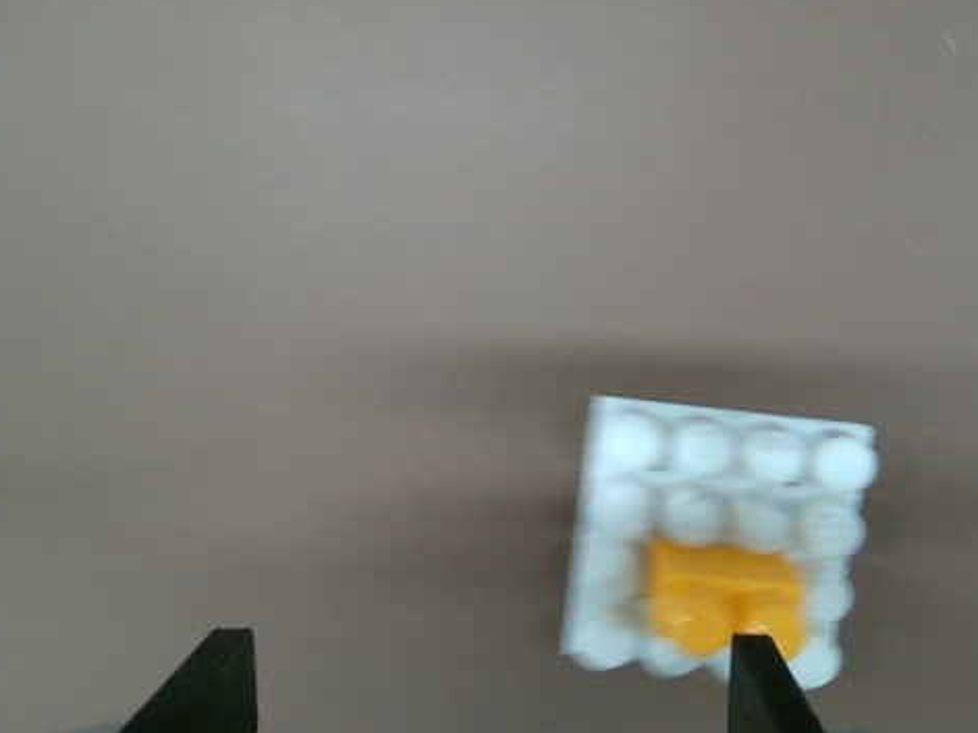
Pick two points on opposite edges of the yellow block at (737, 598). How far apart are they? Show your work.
True size ≈ 6.6 cm
Endpoints: (648, 597), (801, 600)
Size in pixels = sqrt((801 - 648)^2 + (600 - 597)^2) = 153 px
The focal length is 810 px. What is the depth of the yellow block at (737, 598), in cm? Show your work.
Distance from the camera = focal length * true size / size in pixels = 810 * 6.6 / 153 = 34.9 cm
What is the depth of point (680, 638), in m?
0.342
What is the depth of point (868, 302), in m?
0.371
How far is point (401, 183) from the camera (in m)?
0.362
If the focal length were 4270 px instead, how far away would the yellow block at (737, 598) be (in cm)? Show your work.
Distance from the camera = focal length * true size / size in pixels = 4270 * 6.6 / 153 = 184.2 cm
